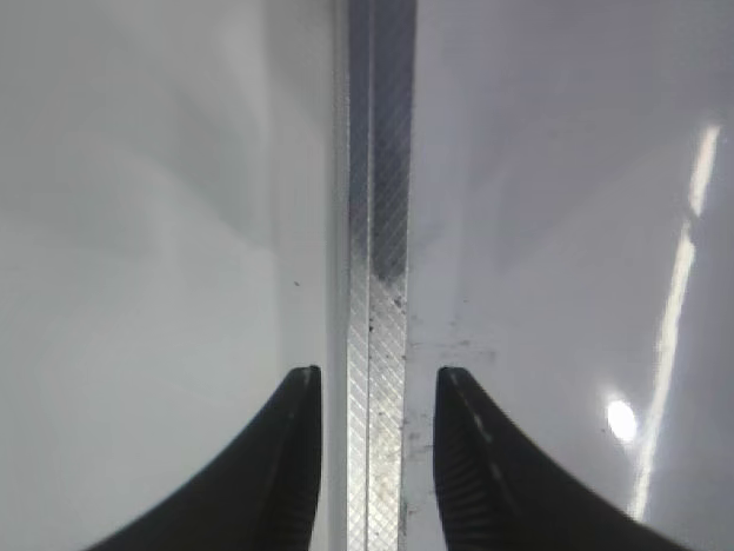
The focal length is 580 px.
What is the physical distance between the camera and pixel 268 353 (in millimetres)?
156

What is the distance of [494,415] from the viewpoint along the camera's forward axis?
97 millimetres

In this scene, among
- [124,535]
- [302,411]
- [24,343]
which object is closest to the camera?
[124,535]

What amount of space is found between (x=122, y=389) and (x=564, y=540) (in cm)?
12.1

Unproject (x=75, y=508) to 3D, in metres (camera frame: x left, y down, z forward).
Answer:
(0.079, 0.063, 0.162)

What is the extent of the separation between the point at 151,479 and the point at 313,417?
0.083m

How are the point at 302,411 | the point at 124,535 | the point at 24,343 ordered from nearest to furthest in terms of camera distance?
1. the point at 124,535
2. the point at 302,411
3. the point at 24,343

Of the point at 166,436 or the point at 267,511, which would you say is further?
the point at 166,436

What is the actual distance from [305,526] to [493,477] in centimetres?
3.7

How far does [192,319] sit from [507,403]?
9.1cm

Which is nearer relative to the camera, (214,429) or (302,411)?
(302,411)

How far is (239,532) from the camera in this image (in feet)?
0.216

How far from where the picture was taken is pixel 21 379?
0.477 feet

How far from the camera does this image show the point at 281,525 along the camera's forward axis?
2.94 inches

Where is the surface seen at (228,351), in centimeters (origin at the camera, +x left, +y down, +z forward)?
(3.6, 2.0, 15.3)

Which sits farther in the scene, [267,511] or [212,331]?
[212,331]

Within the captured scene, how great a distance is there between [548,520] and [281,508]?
0.107ft

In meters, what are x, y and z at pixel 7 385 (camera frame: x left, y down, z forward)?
(0.089, 0.027, 0.146)

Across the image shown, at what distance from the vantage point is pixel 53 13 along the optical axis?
0.119 metres

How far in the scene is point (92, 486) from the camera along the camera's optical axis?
0.524 ft

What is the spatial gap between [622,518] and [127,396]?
123mm

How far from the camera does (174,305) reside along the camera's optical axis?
5.75 inches

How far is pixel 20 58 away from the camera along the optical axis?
12.1 cm
